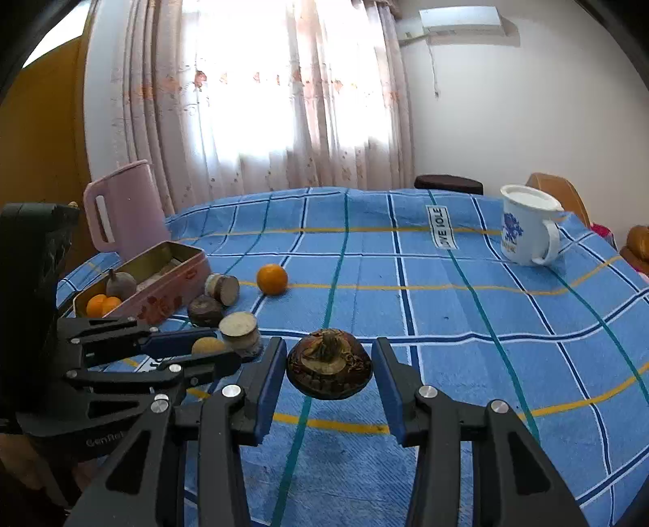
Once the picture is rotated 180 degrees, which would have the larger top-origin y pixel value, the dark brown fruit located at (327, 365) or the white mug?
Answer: the white mug
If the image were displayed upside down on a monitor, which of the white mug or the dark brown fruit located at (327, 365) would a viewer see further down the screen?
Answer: the white mug
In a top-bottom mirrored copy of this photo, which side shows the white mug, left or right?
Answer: right
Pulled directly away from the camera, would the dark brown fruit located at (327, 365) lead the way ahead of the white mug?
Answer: no
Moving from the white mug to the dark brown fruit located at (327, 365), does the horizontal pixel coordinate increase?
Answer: no
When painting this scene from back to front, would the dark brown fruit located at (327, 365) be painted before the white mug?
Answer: no
